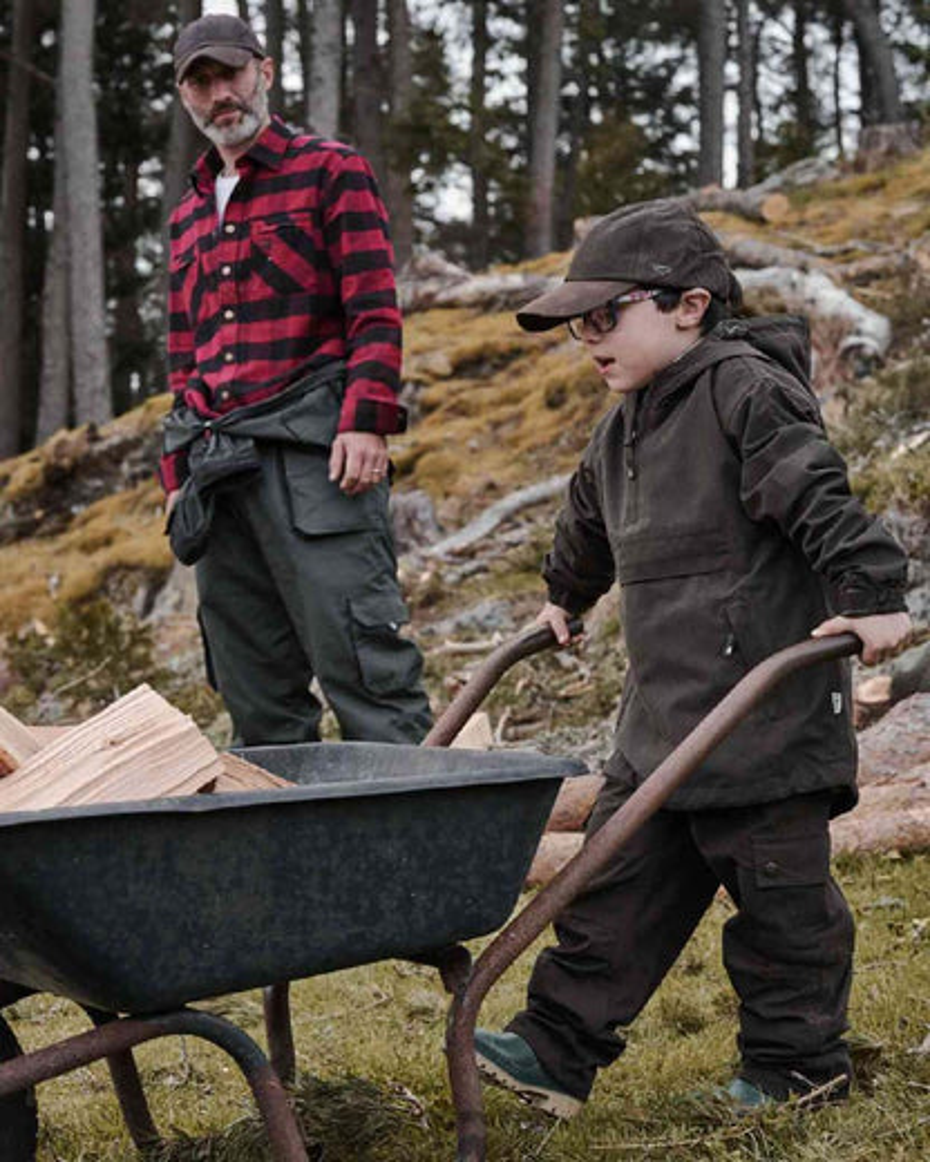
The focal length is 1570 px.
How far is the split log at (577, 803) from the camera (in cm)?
486.3
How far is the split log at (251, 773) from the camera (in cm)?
244.5
